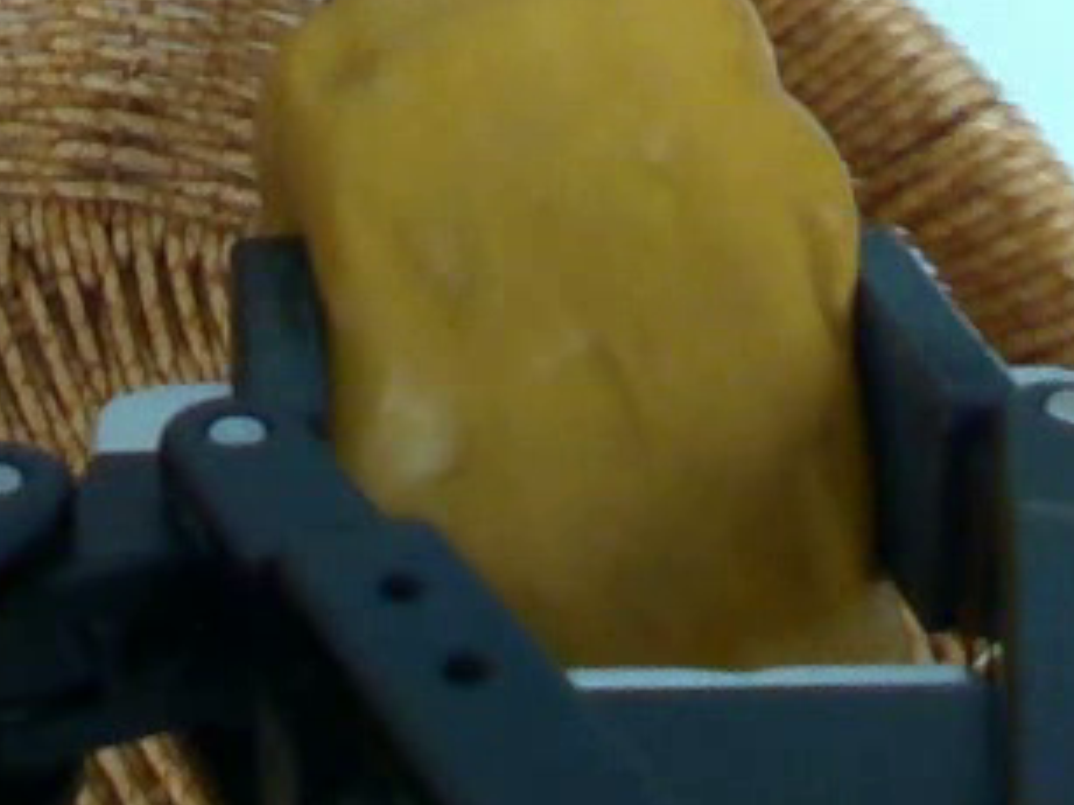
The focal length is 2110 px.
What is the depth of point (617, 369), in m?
0.168
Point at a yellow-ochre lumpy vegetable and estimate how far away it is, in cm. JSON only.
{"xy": [568, 208], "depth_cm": 17.4}
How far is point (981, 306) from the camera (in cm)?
24.0
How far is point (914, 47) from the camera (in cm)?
23.8
